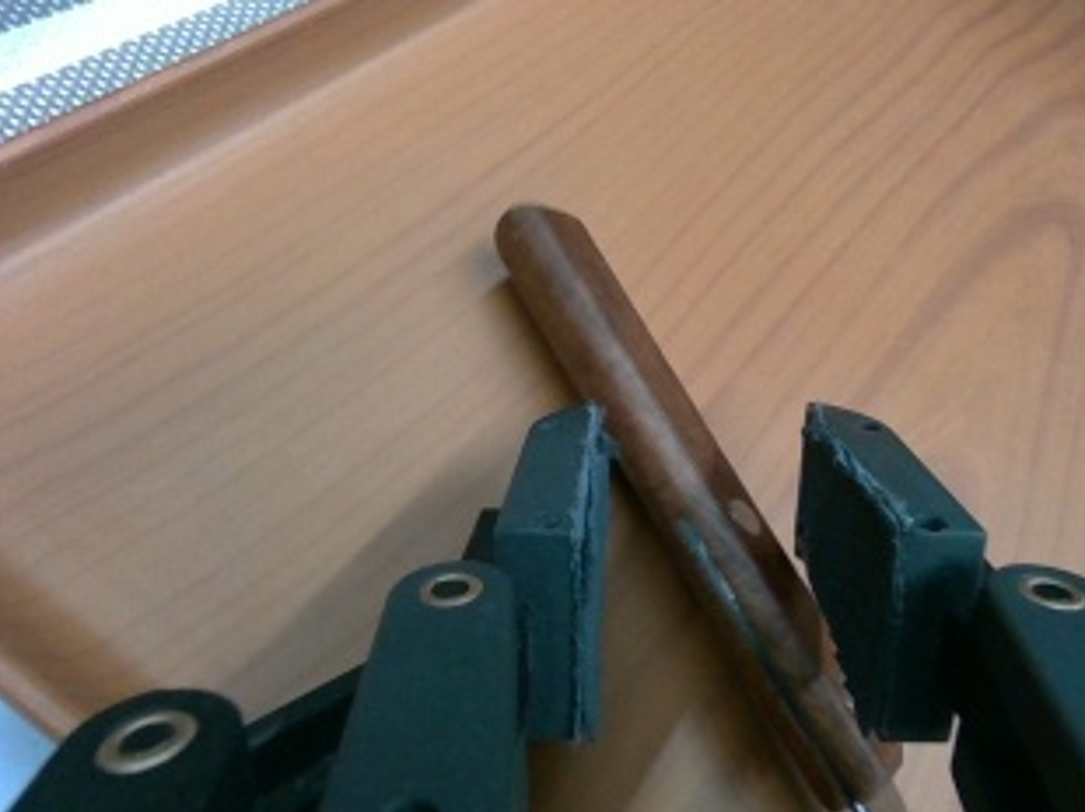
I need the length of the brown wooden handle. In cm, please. 8.8
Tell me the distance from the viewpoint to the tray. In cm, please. 18.4
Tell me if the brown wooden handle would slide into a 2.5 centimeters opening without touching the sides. yes
